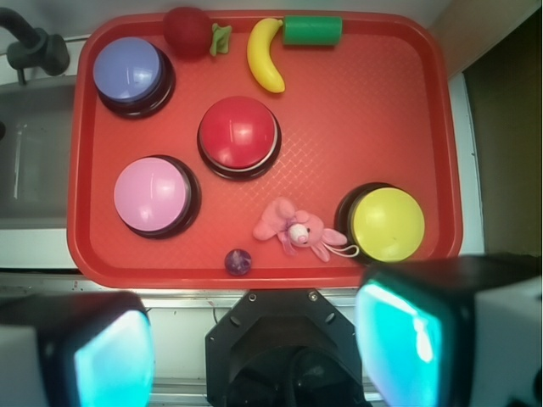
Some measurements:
For the log: distance between the pink button at pixel x=151, y=193 and the red tray at pixel x=339, y=127 (millimeters)? Number only.
206
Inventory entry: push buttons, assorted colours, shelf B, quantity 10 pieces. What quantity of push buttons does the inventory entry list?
10 pieces
What distance separates the pink button at pixel x=151, y=193 from the camera (millimeters)? Number only.
257
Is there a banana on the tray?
Yes, there is a yellow banana on the tray.
What's the camera's distance to pixel x=434, y=116 (millimeters)? Number only.
300
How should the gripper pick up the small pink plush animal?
Grip it gently around its soft body and keep its cord loop from snagging on anything nearby.
Guess how far the red tray at pixel x=339, y=127 is from the lens. Use millimeters. Number only.
302
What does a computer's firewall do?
It filters network traffic
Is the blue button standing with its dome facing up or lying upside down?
The blue button is standing with its dome facing up.
